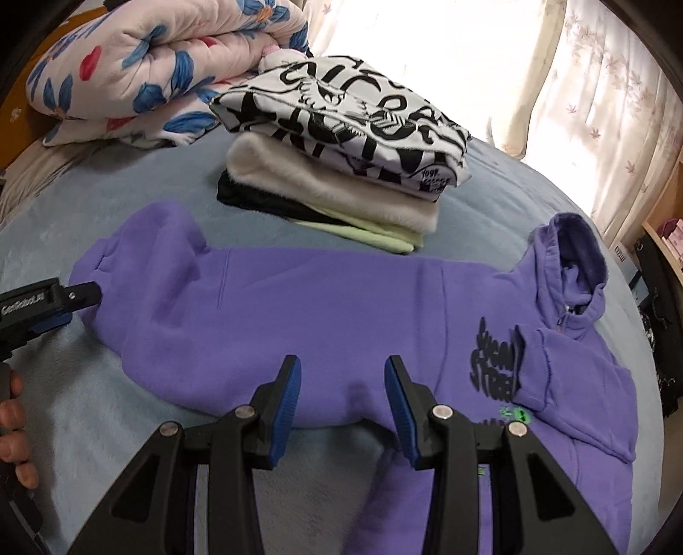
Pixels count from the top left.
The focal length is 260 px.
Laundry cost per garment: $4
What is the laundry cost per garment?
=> $4
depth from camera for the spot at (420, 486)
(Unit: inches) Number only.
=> 5.2
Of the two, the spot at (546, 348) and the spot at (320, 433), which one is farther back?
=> spot at (546, 348)
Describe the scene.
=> A purple garment is spread out on a blue-grey bed, with one sleeve stretched out to the left. Behind it are a stack of folded clothes and a bundled floral quilt, with light curtains at the back. Black gripper jaws with blue pads reach in from the bottom, and a hand is partly visible at the left edge.
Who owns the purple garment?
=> Can't tell from the photo.
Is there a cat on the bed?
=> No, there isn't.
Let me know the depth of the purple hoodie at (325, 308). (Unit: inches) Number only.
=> 9.0
